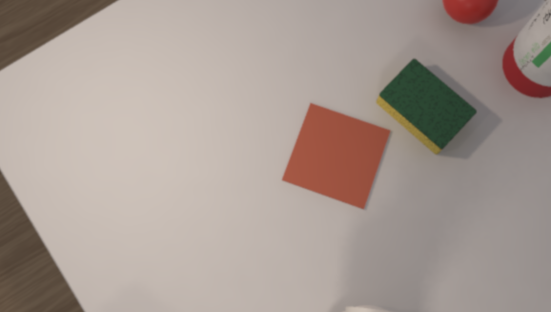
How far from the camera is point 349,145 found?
30.94 inches

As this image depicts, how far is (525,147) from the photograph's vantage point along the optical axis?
2.589 feet

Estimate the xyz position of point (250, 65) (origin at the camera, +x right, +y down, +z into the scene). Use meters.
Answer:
(-0.033, -0.117, 0.818)

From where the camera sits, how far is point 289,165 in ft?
2.556

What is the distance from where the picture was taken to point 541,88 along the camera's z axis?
30.58 inches

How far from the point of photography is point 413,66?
783 millimetres

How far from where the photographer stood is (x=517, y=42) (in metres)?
0.771

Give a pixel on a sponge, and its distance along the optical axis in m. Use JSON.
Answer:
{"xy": [425, 106], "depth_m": 0.769}

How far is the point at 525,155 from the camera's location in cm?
78.7

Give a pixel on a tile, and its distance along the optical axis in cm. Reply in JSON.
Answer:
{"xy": [336, 156], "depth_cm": 78.2}

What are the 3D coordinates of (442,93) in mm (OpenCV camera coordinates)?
(205, -77, 774)

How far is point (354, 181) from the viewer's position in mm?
774

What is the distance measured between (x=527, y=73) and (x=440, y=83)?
0.337ft
